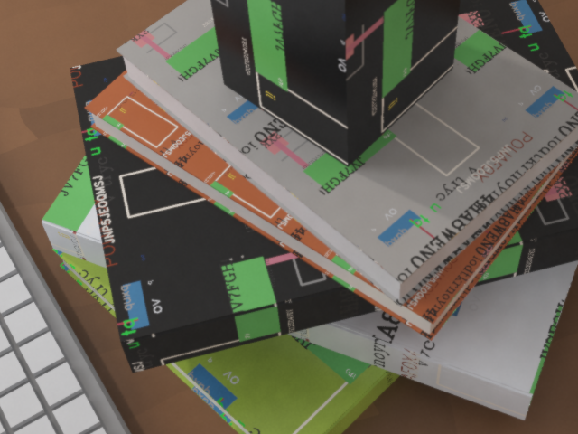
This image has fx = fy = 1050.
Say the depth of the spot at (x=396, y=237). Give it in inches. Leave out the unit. 16.1
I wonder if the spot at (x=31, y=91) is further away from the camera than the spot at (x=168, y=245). yes
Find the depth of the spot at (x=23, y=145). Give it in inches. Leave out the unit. 22.7
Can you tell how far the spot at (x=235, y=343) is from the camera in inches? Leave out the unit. 17.7
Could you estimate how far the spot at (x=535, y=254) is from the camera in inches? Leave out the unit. 17.9
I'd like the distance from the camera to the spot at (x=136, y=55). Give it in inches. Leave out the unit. 18.6
